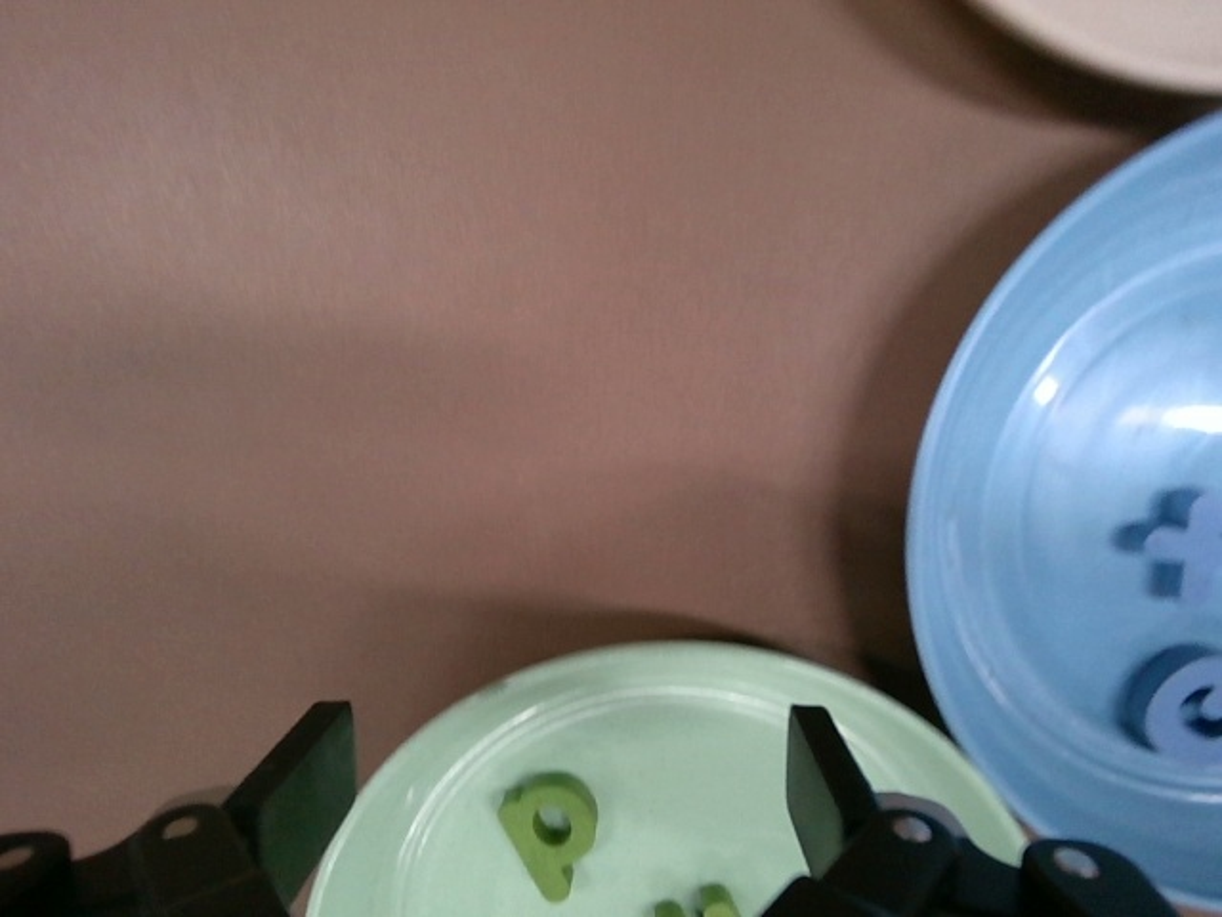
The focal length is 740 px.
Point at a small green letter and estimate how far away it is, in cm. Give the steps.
Location: (548, 812)
Edges: (520, 854), (597, 811)
Apparent size = sqrt((597 - 520)^2 + (854 - 811)^2) = 88 px
Real size ≈ 2.5 cm
Distance = focal length * real size / apparent size = 740 * 2.5 / 88 = 21.0 cm
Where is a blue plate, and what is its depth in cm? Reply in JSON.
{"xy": [1066, 507], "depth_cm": 19.2}
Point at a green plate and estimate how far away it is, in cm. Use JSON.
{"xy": [669, 726], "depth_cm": 20.4}
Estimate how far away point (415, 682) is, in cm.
21.0
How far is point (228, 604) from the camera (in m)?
0.208
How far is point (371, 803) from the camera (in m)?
0.185
